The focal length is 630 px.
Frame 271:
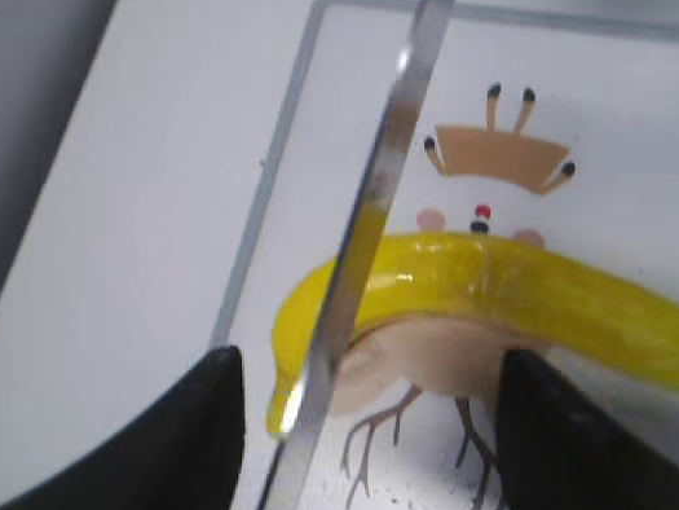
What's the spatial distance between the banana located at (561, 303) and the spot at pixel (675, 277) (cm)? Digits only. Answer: 5.5
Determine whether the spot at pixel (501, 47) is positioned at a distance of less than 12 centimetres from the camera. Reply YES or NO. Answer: NO.
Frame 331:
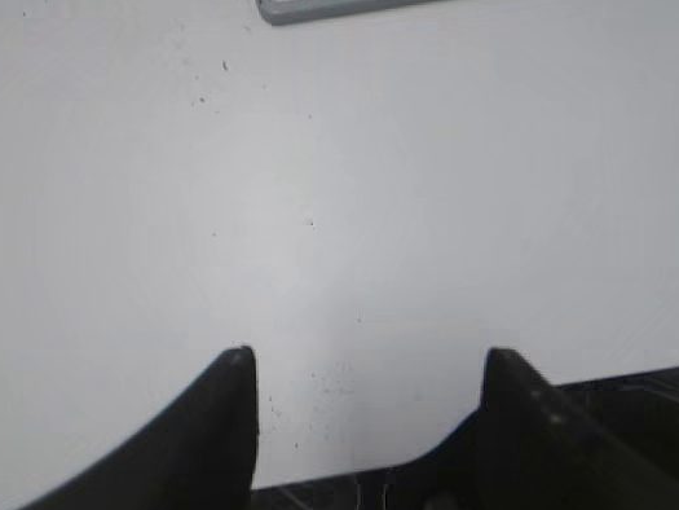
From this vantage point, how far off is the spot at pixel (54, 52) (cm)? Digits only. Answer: 34.9
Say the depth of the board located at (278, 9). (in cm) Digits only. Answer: 33.6
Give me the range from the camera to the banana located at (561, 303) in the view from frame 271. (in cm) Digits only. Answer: 23.9
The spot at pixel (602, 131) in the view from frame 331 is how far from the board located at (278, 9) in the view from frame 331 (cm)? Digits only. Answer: 18.2
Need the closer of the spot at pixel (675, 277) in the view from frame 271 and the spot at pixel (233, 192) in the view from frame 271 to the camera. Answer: spot at pixel (675, 277) in the view from frame 271
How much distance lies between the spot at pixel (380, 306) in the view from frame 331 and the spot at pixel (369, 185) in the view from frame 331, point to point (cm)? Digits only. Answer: 6.3
